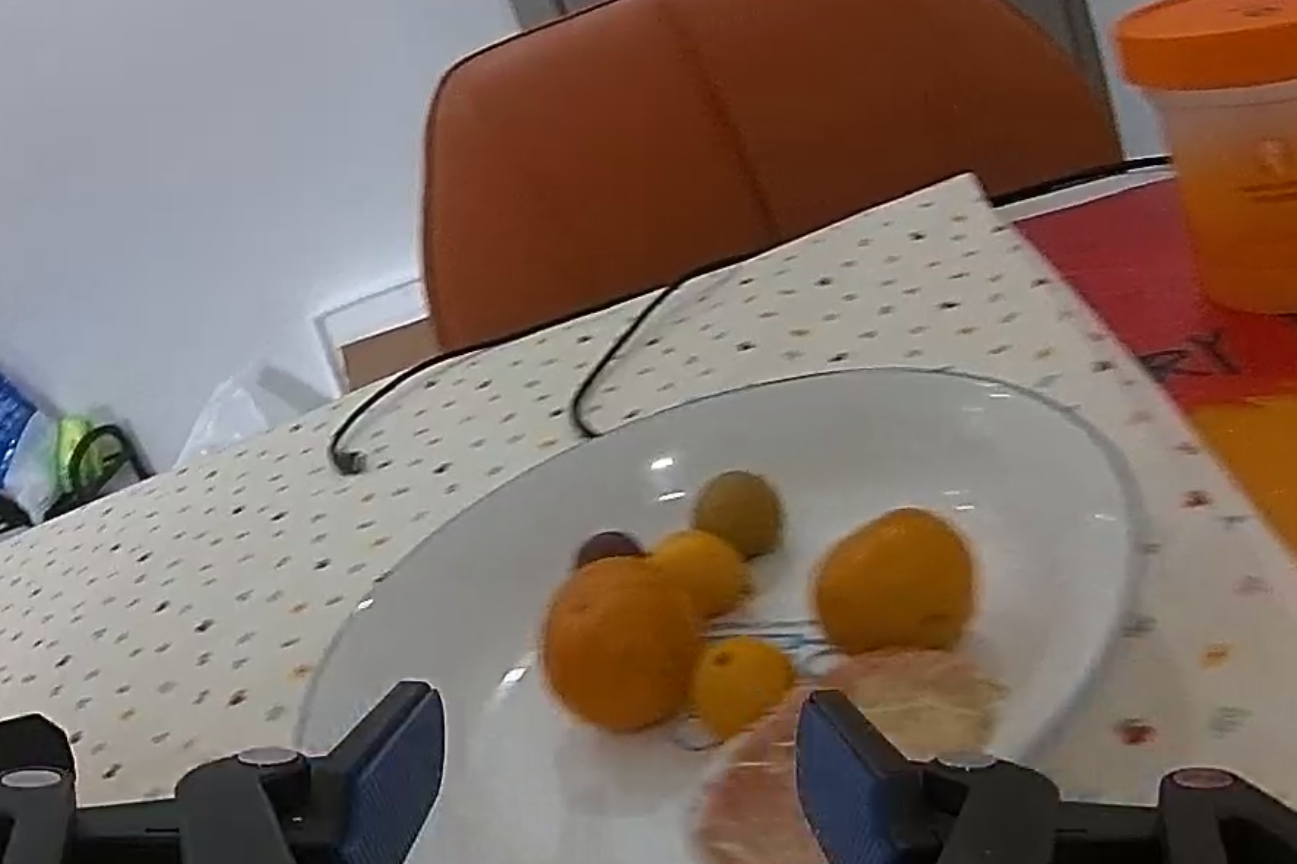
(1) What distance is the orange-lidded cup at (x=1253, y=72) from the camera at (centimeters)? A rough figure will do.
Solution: Somewhere near 29 cm.
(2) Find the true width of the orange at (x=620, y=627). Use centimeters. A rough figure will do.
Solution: I'd put it at 4 cm.
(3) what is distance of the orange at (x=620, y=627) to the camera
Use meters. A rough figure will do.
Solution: The orange at (x=620, y=627) sits about 0.25 m away.
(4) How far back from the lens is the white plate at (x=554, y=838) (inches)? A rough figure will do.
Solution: The depth is 10 in.
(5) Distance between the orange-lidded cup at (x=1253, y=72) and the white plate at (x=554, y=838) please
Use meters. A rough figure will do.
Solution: approx 0.31 m
